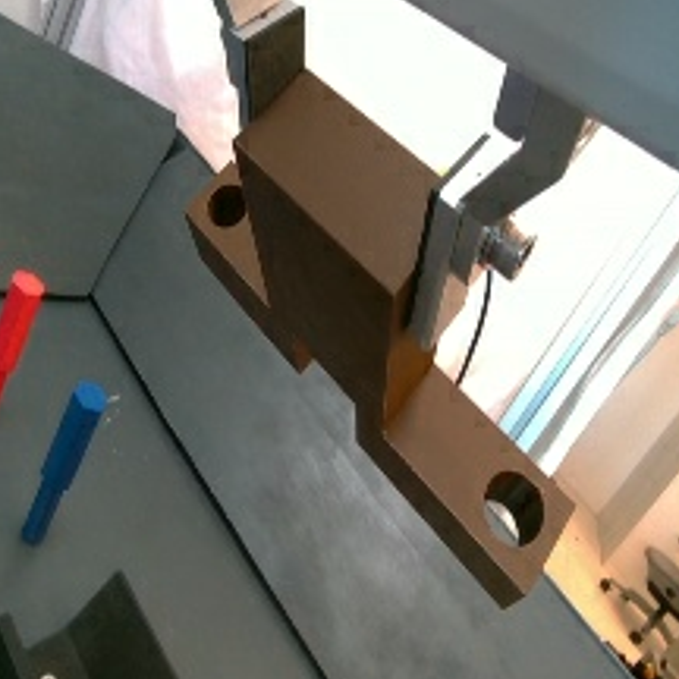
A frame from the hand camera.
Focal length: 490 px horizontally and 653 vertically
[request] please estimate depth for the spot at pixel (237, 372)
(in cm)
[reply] 53.0 cm.
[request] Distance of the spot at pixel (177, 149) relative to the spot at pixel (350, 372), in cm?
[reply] 59.5 cm.
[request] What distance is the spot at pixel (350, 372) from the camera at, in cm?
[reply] 16.8 cm.
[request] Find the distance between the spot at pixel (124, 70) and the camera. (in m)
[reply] 0.763 m.
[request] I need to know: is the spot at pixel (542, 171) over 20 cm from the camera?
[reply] No.
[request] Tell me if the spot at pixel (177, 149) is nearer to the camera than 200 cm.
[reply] Yes.
